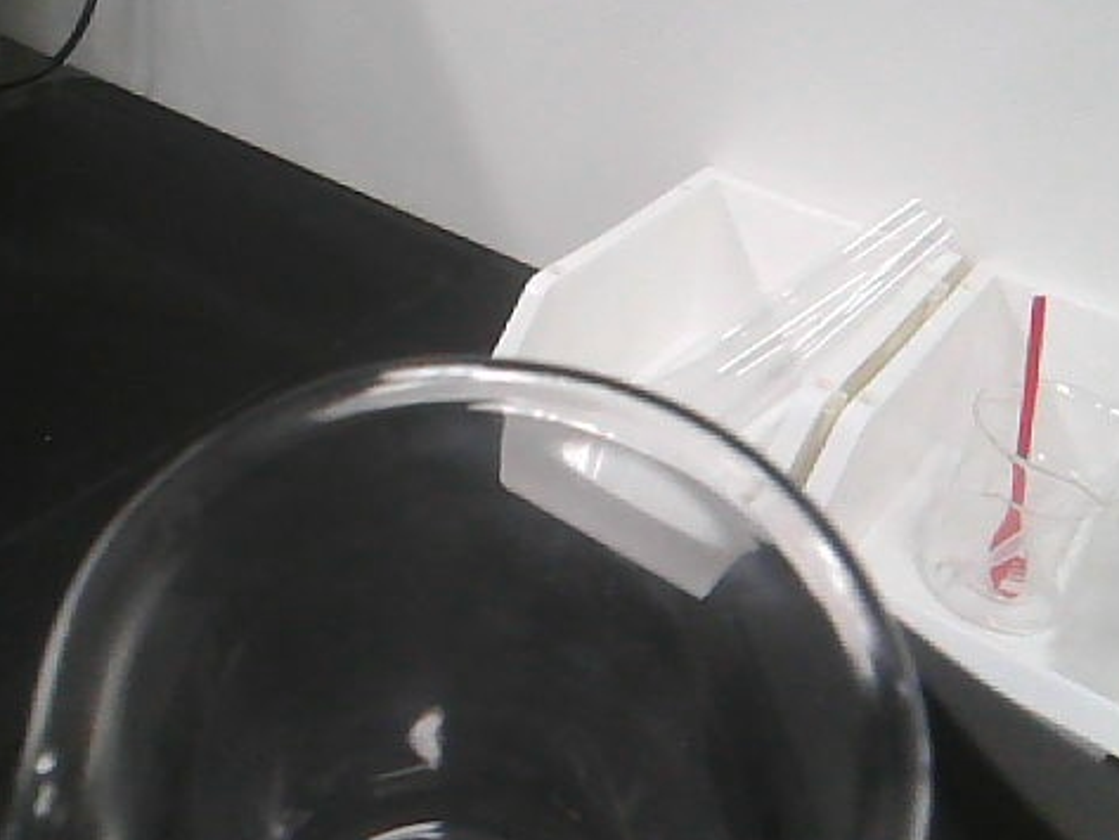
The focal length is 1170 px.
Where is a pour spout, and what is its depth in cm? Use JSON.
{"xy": [469, 765], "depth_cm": 11.6}
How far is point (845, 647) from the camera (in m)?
0.10
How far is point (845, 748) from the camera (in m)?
0.09
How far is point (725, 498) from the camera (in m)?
0.10
